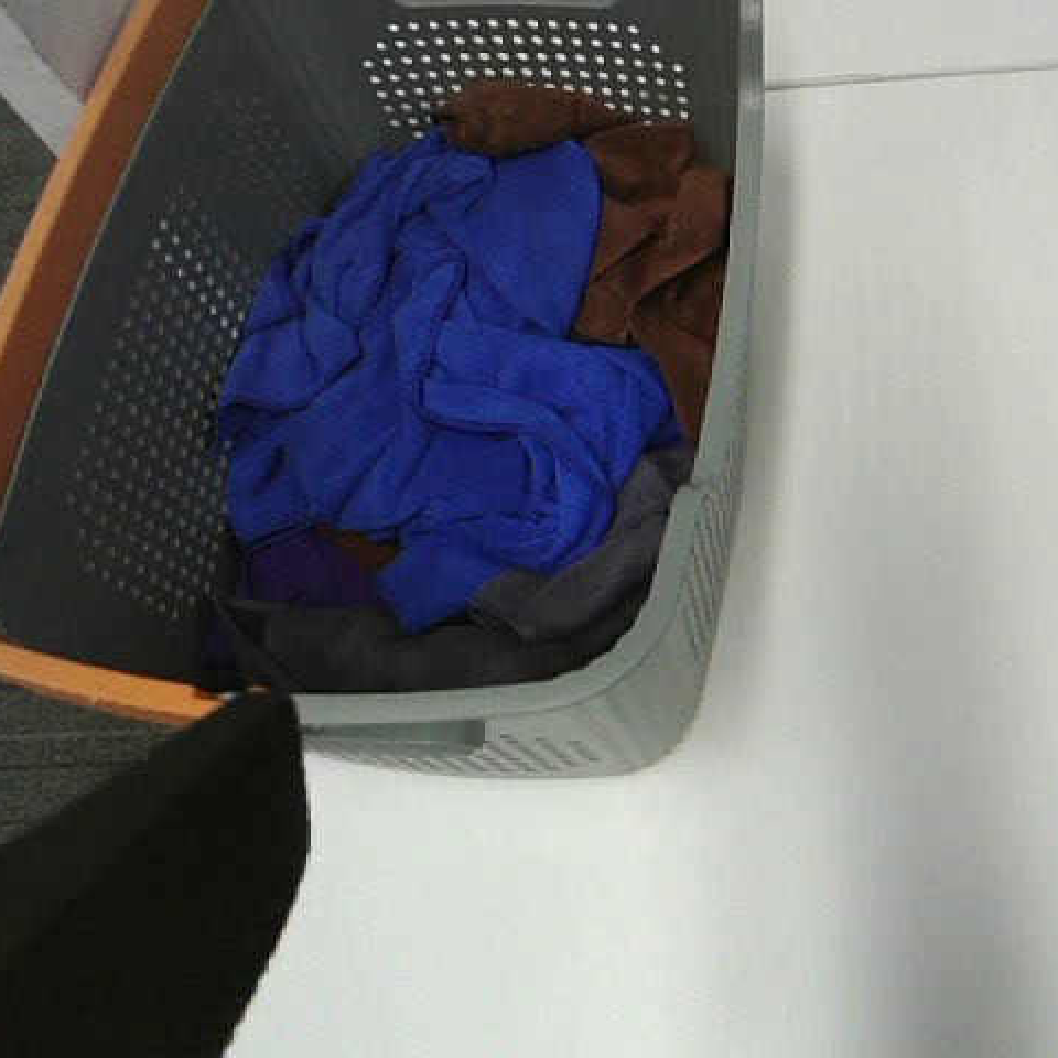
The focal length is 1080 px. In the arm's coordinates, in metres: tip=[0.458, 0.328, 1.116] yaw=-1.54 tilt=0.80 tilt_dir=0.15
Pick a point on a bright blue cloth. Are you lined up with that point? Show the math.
Bright blue cloth: pixel (413, 397)
Spot straight below the gripper: (772, 932)
Error right in the picture ≈ -0.164 m
Error up in the picture ≈ 0.233 m
Picture right, in the arm's axes = (cos(yaw), sin(yaw)) = (cos(-1.54), sin(-1.54)) = (0.031, -1.000)
Picture up, in the arm's axes = (-sin(yaw), cos(yaw)) = (1.000, 0.031)
Move = error right × picture right + error up × picture up = -0.164 × (0.031, -1.000) + 0.233 × (1.000, 0.031) = (0.228, 0.171) m
Target = tip + move = (0.458, 0.328) + (0.228, 0.171) = (0.686, 0.499) m
Distance to move = √(0.228² + 0.171²) = 0.285 m
Lined up (within 0.02 m)? 0.285 ≥ 0.02, so no
